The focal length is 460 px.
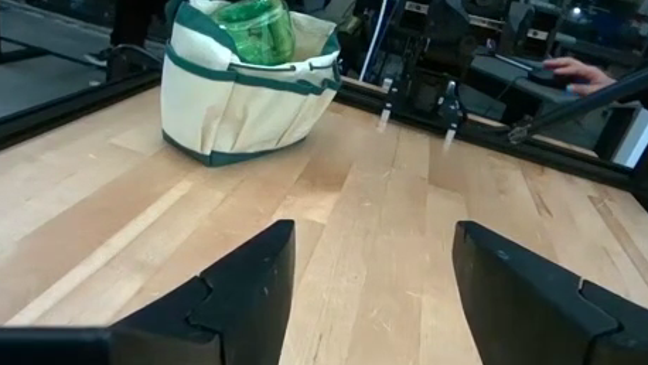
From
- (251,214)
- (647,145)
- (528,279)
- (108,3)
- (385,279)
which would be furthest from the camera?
(108,3)

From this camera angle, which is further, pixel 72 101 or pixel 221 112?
pixel 72 101

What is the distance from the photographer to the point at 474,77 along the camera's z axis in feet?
3.494

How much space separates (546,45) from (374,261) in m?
0.347

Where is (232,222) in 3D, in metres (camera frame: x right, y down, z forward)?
(-0.077, 0.034, 0.393)

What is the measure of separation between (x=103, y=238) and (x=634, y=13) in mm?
4022

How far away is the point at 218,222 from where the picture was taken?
15.27 inches

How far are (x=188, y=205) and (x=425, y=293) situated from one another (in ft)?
0.697

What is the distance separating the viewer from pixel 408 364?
1.004ft

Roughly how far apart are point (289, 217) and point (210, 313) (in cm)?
36.0

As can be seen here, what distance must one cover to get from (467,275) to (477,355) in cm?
26.5

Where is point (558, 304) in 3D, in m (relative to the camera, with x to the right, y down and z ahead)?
(0.034, 0.018, 0.067)

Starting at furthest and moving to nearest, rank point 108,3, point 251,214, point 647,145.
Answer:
point 108,3 → point 647,145 → point 251,214

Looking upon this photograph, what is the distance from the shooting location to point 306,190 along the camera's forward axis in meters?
0.474

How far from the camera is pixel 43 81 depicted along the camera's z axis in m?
2.472

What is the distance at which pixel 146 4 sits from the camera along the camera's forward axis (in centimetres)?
229.5

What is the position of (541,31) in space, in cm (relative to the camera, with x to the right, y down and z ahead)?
(25.3, -17.5, 51.9)

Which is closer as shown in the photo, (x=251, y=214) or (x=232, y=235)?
(x=232, y=235)

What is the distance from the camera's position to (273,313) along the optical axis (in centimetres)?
8.5

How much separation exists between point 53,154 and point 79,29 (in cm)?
354.6

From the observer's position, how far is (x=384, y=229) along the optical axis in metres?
0.444

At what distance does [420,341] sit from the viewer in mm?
327

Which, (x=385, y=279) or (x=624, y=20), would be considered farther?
(x=624, y=20)
